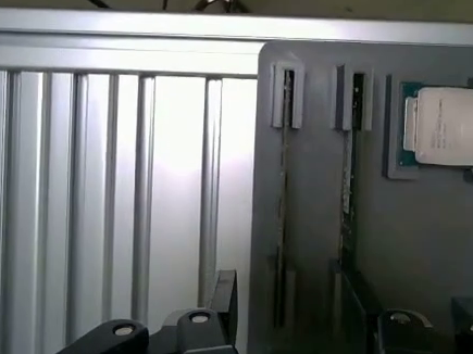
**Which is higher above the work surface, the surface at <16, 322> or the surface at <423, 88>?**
The surface at <423, 88> is higher.

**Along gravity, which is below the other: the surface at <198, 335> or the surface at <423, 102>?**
The surface at <423, 102> is lower.

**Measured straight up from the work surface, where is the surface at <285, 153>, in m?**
Its height is 0.019 m.

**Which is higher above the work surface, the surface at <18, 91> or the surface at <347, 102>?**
It's the surface at <347, 102>.

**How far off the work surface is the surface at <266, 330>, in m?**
It's 0.015 m up.

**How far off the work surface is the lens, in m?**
It's 0.256 m up.

